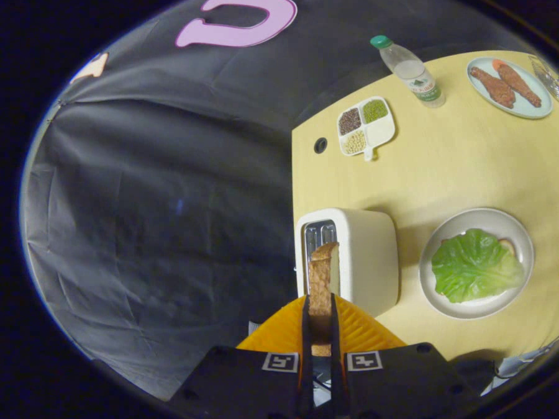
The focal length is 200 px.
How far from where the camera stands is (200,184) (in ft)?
2.21

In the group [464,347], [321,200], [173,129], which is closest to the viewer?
[464,347]

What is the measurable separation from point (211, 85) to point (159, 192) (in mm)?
428

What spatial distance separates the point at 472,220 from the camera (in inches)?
8.31

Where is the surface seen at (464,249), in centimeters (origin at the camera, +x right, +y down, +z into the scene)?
(27.9, 7.0, 21.2)

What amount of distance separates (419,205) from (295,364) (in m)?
0.37

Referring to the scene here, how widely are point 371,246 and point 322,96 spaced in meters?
0.63

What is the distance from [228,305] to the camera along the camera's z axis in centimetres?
69.7

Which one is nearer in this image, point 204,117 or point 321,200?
point 321,200

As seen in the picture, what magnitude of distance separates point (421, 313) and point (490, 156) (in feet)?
1.19

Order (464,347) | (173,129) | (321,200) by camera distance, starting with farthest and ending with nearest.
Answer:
(173,129) > (321,200) > (464,347)

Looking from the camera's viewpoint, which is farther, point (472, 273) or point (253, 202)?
point (253, 202)

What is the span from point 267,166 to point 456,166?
65.1 cm

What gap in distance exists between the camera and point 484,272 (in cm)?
17.4

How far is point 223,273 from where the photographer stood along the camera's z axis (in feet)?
2.30

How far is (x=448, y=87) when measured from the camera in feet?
0.81

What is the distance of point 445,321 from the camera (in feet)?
0.72

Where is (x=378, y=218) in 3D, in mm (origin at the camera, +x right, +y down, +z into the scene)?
(165, 17, 313)

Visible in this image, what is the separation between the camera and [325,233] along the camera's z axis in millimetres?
296

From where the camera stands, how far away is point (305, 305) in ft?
0.39

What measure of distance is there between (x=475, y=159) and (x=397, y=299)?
0.35 metres

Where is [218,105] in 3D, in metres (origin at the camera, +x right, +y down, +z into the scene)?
(-0.238, -0.423, 0.621)

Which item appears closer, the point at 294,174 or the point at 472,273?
the point at 472,273
